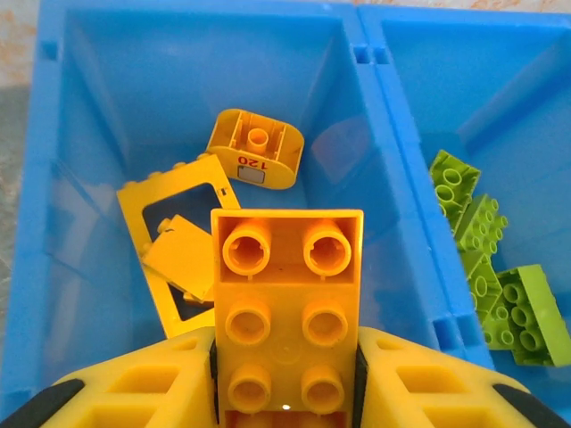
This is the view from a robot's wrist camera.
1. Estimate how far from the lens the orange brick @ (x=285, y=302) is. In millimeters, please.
77 mm
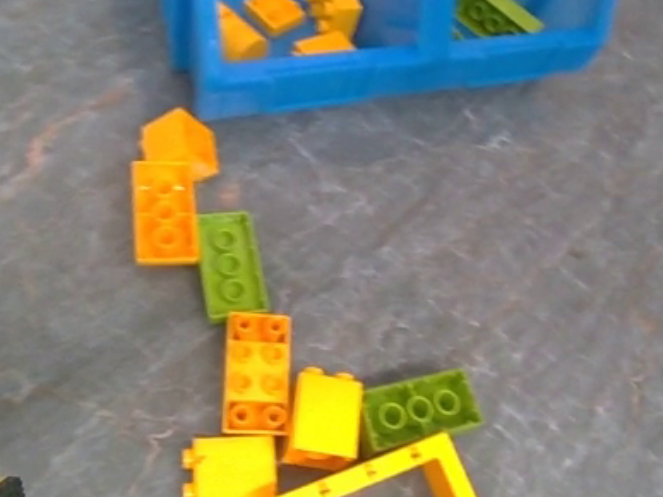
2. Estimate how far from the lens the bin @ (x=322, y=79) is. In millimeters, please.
414 mm
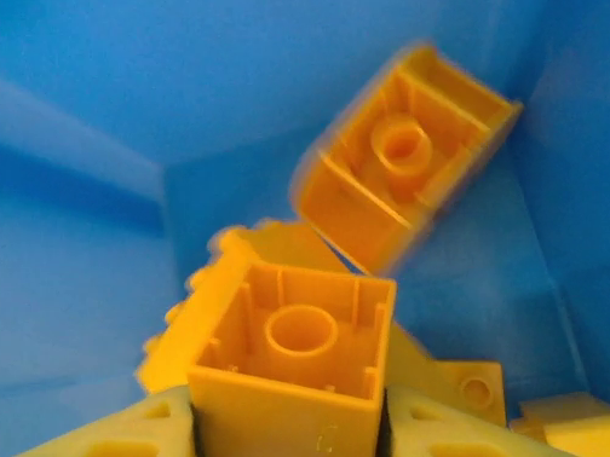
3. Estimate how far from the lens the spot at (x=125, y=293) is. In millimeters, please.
146 mm
